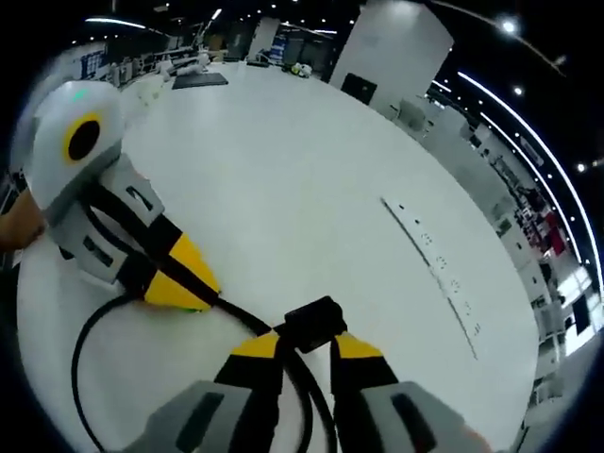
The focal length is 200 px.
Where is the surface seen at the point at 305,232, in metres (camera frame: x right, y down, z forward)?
(0.001, -0.007, 0.199)

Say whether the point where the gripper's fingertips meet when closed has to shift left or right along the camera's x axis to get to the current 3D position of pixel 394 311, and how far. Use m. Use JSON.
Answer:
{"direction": "right", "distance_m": 0.078}

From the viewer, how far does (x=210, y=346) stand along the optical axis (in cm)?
11.3

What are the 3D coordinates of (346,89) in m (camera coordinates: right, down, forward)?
(0.538, -1.909, 1.948)

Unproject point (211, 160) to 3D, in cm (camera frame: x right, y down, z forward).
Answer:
(-11.9, -10.1, 22.2)

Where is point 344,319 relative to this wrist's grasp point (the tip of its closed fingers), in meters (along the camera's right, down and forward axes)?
(0.023, 0.012, 0.029)

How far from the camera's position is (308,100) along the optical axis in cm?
52.8

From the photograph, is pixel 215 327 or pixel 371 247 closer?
pixel 215 327

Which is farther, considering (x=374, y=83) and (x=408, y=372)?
(x=374, y=83)

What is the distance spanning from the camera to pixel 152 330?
102 millimetres

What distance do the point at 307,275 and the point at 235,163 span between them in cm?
16.8

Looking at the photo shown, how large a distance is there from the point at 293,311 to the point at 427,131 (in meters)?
2.385

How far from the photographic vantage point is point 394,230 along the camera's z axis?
249mm

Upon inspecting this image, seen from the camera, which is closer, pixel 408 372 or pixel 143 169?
pixel 408 372

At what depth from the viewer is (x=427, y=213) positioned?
0.314 m

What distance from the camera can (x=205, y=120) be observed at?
283mm

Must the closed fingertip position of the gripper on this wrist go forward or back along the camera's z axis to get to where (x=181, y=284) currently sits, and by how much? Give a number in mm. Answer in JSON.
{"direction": "back", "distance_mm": 20}

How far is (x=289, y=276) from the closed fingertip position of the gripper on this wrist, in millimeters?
51

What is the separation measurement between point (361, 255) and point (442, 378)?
17.9 cm

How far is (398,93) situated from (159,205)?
2.836 meters

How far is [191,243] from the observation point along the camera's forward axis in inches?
4.77

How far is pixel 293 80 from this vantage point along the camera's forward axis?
74.2 centimetres

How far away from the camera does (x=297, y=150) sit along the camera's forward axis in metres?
0.293

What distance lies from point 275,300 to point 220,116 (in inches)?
13.93

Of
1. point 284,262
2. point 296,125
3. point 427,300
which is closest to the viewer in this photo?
point 284,262

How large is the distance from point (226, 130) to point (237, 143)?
52 mm

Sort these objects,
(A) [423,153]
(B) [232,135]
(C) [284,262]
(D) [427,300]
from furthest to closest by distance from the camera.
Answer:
(A) [423,153] > (B) [232,135] > (D) [427,300] > (C) [284,262]
